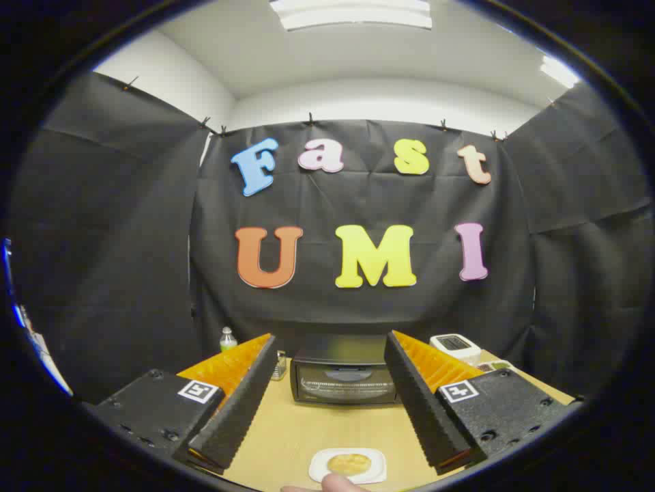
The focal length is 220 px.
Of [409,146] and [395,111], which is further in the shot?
[395,111]

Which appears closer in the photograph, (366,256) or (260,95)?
(366,256)

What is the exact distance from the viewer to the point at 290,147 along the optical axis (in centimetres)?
111.6

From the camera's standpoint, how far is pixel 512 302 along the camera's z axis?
0.809 m

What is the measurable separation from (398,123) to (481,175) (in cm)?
60.8

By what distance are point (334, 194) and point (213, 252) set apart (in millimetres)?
645

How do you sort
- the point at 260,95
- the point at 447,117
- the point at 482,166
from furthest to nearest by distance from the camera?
the point at 260,95 > the point at 447,117 > the point at 482,166

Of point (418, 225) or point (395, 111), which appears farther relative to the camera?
point (395, 111)

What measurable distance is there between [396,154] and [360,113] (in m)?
0.502

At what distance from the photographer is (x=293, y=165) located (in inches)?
42.48

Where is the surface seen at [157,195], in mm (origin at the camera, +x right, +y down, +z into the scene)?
(-773, -272, 777)

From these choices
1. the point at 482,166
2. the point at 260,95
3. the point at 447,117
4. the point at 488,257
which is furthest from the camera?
the point at 260,95

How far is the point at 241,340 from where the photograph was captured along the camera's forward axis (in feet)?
2.857

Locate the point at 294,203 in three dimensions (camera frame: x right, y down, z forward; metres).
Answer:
(-0.155, -0.230, 1.023)

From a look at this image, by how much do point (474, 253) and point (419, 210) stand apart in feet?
1.174

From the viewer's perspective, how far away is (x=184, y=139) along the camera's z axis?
890 mm

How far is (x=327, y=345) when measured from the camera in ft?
1.852

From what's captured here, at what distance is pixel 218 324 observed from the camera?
0.896m

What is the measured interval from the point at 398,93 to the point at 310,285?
5.754 ft

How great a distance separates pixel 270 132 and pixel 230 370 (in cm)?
140.0

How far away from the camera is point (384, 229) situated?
97.3 cm

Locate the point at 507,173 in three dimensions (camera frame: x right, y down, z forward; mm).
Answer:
(1106, -538, 974)

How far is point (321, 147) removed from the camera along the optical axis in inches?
43.29
